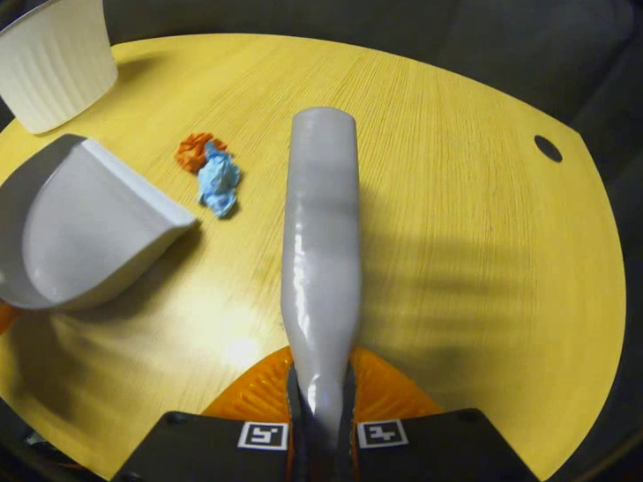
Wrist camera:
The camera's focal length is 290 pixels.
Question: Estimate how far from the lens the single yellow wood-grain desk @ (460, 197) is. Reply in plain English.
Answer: 220 millimeters or so.

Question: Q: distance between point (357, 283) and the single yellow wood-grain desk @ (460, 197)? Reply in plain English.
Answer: approx 161 millimeters

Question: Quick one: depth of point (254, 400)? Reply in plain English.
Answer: About 84 millimeters.

